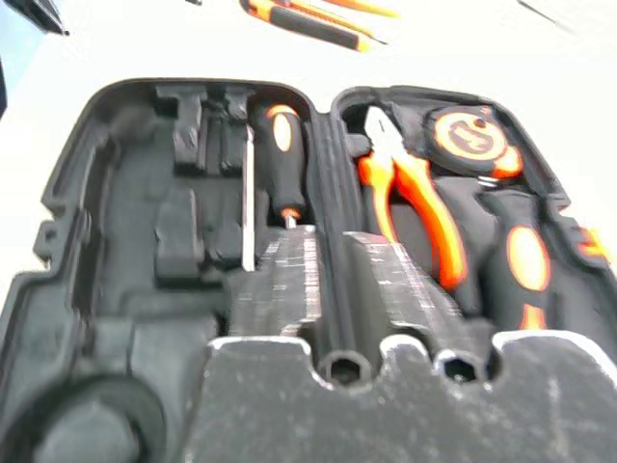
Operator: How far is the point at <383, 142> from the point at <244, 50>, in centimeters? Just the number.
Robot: 17.3
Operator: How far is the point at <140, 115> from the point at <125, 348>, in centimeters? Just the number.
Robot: 15.5
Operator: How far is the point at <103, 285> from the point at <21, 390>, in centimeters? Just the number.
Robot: 5.5
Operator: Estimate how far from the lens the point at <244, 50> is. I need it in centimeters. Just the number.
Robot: 34.0
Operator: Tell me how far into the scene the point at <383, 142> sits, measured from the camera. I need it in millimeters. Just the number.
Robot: 249
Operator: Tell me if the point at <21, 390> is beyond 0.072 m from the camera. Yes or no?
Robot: yes
